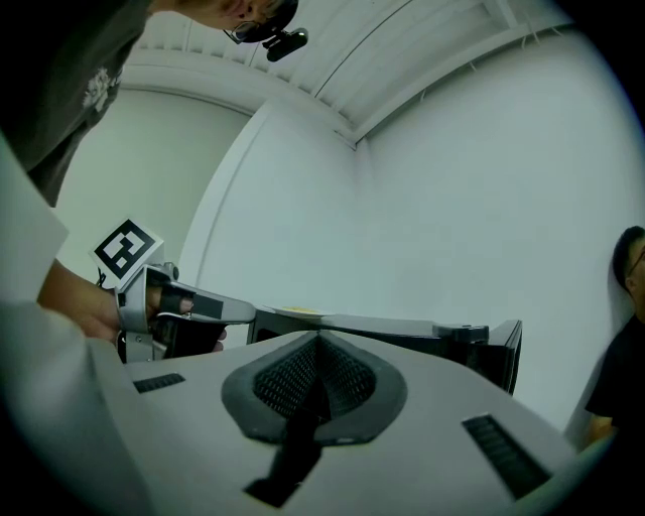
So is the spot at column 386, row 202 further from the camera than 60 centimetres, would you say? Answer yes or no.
Yes
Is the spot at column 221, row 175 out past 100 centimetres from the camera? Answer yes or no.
No
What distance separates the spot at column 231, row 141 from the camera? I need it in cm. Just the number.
99.0
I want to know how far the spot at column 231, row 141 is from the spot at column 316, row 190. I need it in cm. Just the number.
89.4
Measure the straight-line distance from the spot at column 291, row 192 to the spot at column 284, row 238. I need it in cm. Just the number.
30.8
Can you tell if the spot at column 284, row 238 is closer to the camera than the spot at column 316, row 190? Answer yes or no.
Yes
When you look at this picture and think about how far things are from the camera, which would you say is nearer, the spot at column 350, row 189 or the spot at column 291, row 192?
spot at column 291, row 192
